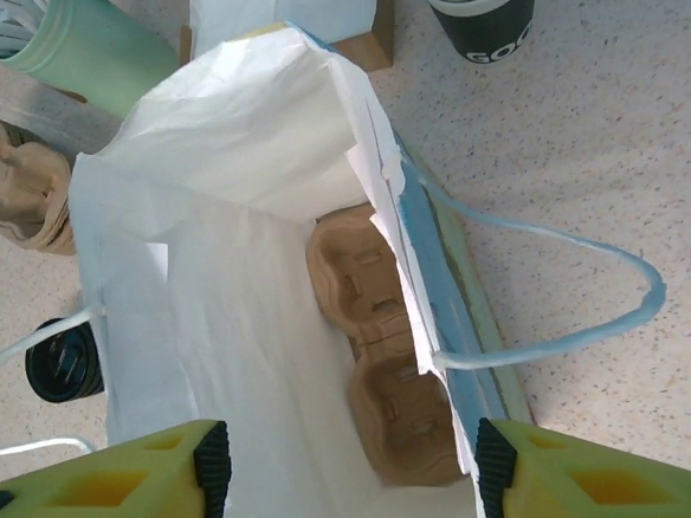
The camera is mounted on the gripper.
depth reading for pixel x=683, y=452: 31.5 cm.
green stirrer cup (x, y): x=96, y=40
